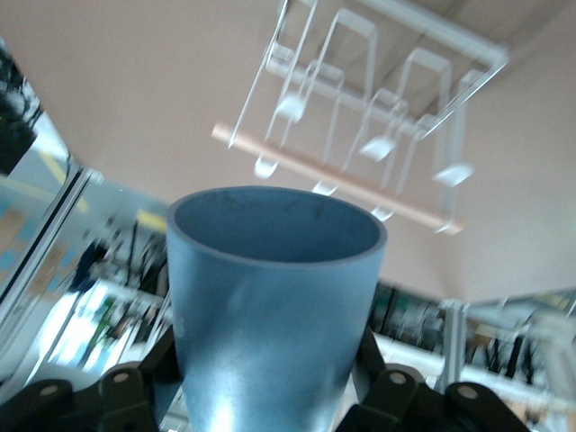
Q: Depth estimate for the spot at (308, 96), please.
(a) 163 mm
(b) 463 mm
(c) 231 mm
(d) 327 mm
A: b
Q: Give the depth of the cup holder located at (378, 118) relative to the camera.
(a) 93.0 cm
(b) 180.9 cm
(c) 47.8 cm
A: c
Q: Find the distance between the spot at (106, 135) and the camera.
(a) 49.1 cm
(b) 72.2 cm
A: b
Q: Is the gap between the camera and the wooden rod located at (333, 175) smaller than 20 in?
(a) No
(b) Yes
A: b
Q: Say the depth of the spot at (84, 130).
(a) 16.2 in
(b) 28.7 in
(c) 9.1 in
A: b
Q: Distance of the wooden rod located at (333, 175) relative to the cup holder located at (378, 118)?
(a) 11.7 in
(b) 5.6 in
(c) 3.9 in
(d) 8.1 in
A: d
